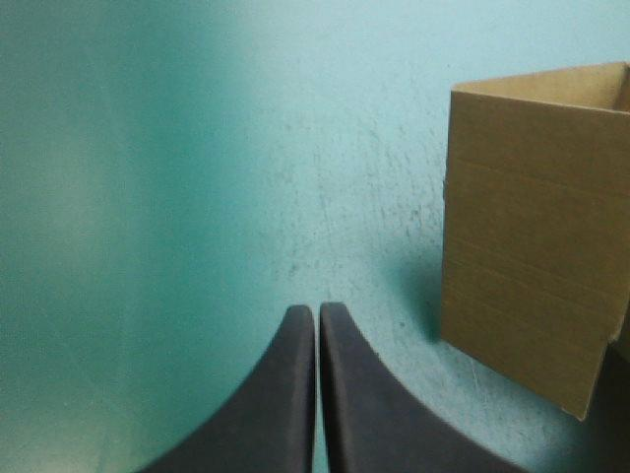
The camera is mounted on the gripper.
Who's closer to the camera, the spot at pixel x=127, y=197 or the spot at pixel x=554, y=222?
spot at pixel x=554, y=222
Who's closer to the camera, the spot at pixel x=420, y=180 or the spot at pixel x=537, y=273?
spot at pixel x=537, y=273
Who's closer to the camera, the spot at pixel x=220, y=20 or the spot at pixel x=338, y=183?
spot at pixel x=338, y=183
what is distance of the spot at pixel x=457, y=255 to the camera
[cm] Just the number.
28.4
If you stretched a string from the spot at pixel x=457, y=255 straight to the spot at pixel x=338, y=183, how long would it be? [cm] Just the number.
14.2
